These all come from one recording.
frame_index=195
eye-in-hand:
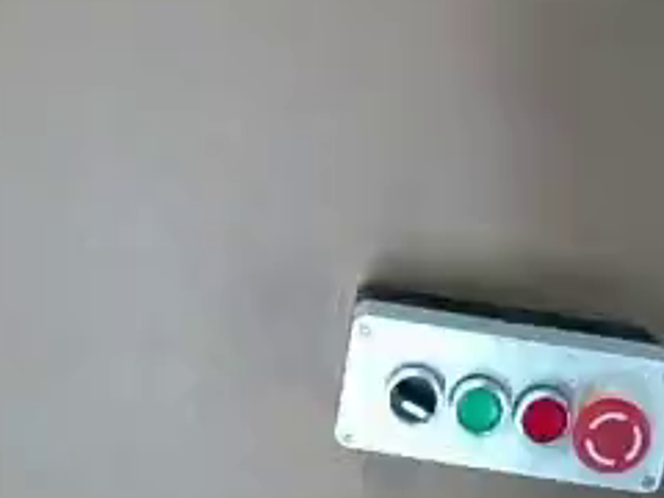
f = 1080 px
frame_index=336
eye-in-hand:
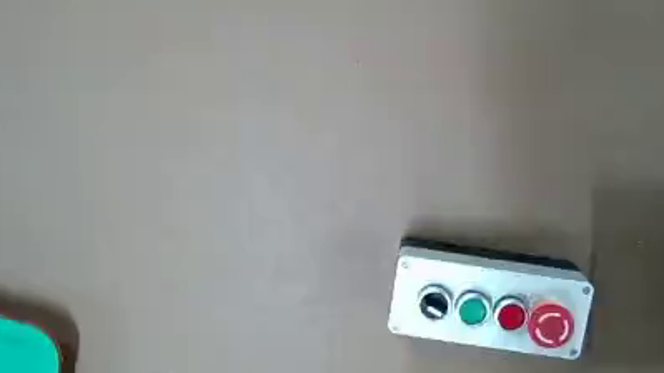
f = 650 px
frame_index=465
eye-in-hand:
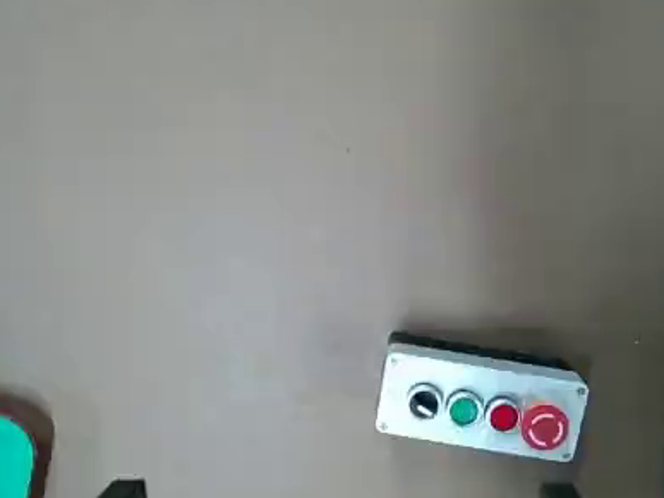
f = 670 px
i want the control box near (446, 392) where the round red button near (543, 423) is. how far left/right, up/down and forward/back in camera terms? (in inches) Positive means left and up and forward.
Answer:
[-3.0, -0.9, -0.7]
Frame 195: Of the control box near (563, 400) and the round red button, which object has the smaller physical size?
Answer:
round red button
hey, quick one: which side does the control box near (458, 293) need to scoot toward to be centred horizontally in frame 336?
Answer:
left
